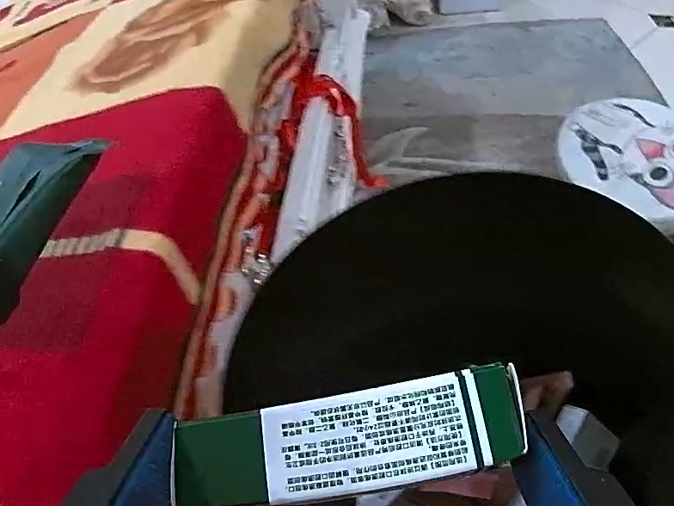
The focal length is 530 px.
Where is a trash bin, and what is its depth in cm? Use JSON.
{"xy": [661, 323], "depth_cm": 20.4}
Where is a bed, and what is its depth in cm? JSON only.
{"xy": [128, 83], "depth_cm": 36.6}
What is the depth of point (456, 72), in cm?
112.2
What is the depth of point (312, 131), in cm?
61.4
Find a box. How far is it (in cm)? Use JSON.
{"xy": [352, 435], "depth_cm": 10.4}
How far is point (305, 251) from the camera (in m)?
0.24
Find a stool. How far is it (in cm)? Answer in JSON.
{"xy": [644, 160], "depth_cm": 63.3}
